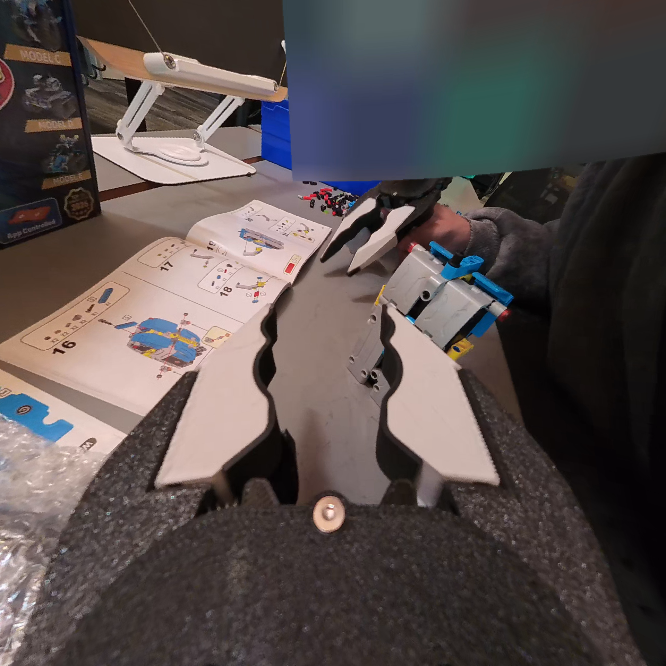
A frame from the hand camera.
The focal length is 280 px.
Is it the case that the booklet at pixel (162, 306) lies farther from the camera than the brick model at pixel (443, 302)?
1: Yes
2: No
1
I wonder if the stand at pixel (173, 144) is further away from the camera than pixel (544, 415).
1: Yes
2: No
1
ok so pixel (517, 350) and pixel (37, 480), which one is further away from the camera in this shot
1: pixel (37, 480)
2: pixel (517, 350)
2
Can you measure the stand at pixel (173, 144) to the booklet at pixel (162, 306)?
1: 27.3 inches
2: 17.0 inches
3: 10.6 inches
2
